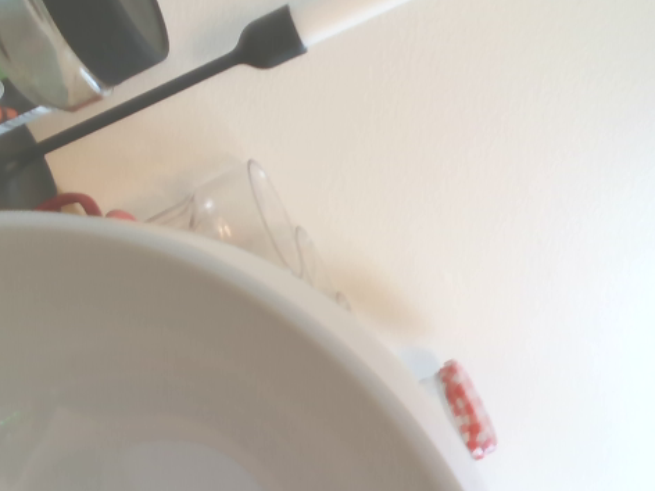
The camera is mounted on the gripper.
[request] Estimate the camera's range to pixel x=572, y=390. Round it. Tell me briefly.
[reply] From the viewpoint of this photo, pixel x=572, y=390 is 80 cm away.
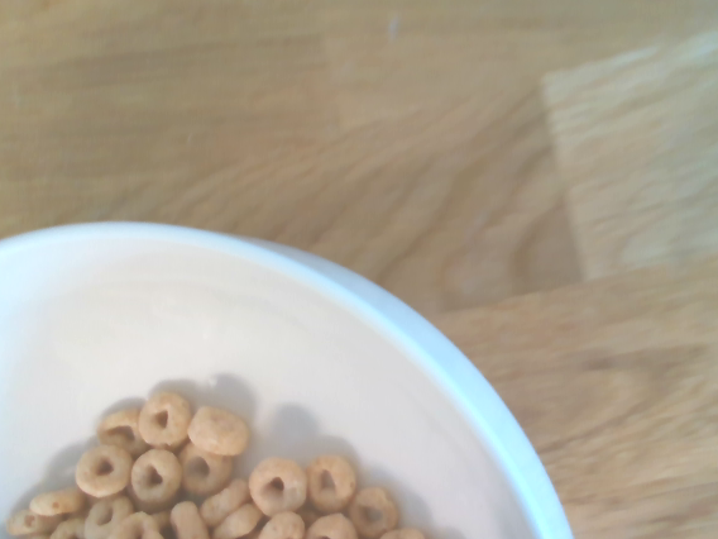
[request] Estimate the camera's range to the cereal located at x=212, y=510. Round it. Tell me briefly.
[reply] From the viewpoint of this photo, the cereal located at x=212, y=510 is 18 cm away.
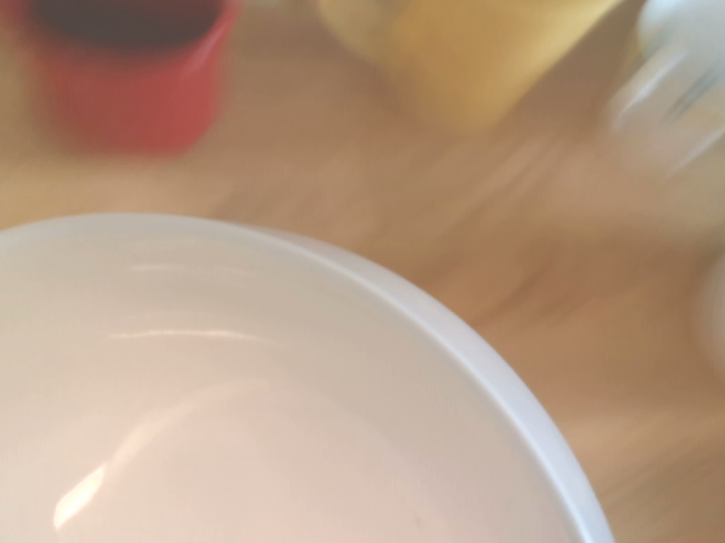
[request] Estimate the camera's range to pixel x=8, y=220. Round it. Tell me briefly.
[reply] From the viewpoint of this photo, pixel x=8, y=220 is 36 cm away.
